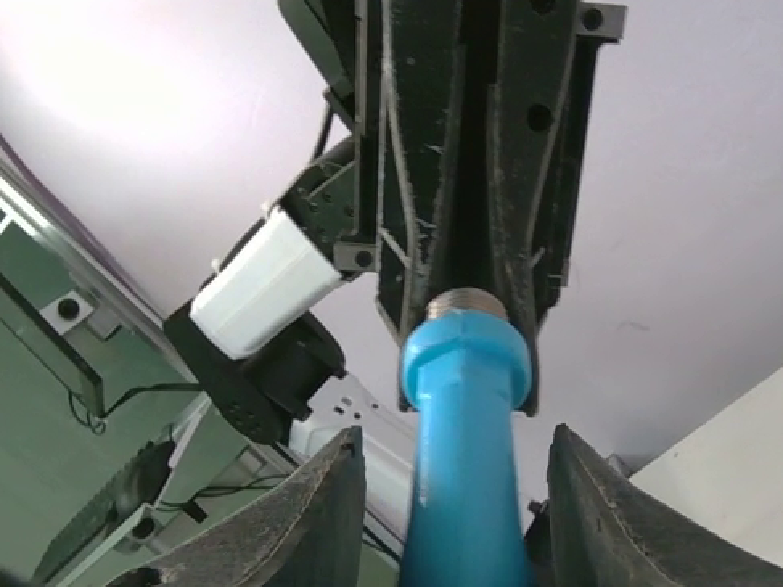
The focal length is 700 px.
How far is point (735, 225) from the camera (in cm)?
75.3
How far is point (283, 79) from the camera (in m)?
0.733
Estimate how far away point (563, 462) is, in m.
0.126
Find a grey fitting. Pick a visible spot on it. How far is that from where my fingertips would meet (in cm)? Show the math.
Where the fingertips would meet: at (458, 441), depth ≈ 14.9 cm
Grey fitting: at (467, 298), depth ≈ 16.5 cm
Ahead = object depth - fingertip depth = 16.5 - 14.9 = 1.6 cm
Right of the fingertips ≈ 0.2 cm
Down from the fingertips ≈ -3.2 cm
Straight-line distance = sqrt(ahead^2 + right^2 + down^2) = sqrt(1.6^2 + 0.2^2 + (-3.2)^2) = 3.6 cm
